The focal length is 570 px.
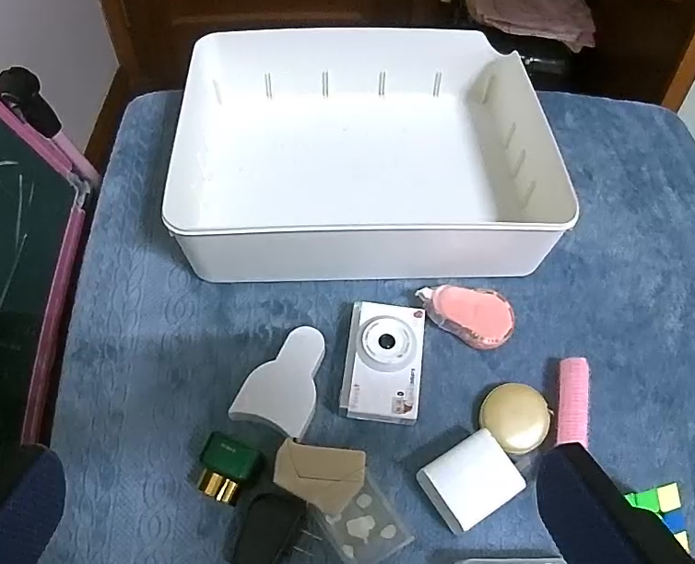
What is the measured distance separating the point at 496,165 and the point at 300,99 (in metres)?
0.210

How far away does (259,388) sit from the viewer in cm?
39.3

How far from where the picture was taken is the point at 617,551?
7.8 centimetres

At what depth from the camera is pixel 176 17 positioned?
1.395 meters

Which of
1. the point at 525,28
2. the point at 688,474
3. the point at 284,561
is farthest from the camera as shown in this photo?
the point at 525,28

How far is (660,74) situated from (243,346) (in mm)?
869

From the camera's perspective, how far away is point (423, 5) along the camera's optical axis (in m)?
1.357

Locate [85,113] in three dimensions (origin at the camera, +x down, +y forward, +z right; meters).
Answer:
(-0.430, 1.280, -0.655)

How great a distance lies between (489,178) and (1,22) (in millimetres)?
929

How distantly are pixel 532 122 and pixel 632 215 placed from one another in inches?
5.75

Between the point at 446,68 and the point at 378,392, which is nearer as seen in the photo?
the point at 378,392

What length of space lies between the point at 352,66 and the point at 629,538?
1.744ft

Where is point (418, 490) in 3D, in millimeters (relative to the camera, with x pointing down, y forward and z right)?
(145, 376, 51)

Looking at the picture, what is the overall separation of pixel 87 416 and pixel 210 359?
107mm

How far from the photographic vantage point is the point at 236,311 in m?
0.442

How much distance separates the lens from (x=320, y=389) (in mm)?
412

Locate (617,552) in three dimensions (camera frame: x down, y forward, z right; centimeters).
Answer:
(4.4, 7.8, 4.5)

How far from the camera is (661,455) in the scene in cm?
38.9

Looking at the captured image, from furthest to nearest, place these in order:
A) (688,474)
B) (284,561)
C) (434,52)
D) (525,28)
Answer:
(525,28) → (434,52) → (688,474) → (284,561)

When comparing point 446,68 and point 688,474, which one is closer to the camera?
point 688,474

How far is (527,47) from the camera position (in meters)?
1.071

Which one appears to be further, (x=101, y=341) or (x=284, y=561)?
(x=101, y=341)

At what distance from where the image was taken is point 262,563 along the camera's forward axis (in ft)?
1.081
